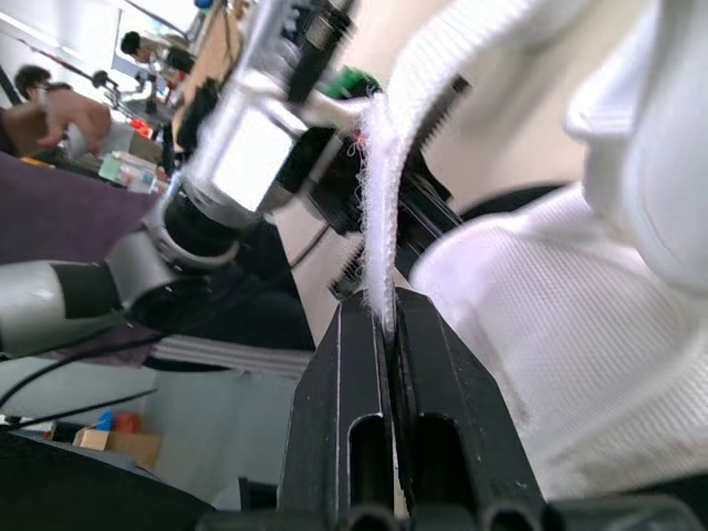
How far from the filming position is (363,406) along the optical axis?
6.1cm

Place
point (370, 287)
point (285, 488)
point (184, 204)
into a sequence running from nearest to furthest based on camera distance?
1. point (285, 488)
2. point (370, 287)
3. point (184, 204)

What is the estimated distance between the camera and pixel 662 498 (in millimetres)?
52

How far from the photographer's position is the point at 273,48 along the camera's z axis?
18.4 centimetres

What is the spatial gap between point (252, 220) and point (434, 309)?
0.23m

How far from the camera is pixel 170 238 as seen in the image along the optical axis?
29.8cm

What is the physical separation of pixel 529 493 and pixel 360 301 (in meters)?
0.04

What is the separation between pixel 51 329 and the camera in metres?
0.31

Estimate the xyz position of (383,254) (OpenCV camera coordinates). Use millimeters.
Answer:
(5, -2, 80)

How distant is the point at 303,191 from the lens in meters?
0.20

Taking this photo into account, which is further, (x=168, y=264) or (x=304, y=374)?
(x=168, y=264)

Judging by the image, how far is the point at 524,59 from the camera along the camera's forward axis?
0.879 ft

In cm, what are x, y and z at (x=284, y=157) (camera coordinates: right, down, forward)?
(-3.1, -4.9, 19.3)

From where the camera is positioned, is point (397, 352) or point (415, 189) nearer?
point (397, 352)

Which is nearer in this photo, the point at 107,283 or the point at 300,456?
the point at 300,456

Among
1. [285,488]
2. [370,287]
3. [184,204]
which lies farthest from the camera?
[184,204]

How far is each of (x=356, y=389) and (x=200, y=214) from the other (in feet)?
0.79

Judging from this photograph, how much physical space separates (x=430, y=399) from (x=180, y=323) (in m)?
0.32

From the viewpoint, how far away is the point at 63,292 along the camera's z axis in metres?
0.31

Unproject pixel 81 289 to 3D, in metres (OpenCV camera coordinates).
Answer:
(-0.201, 0.016, 0.317)

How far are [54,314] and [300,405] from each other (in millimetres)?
318

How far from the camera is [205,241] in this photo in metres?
0.29
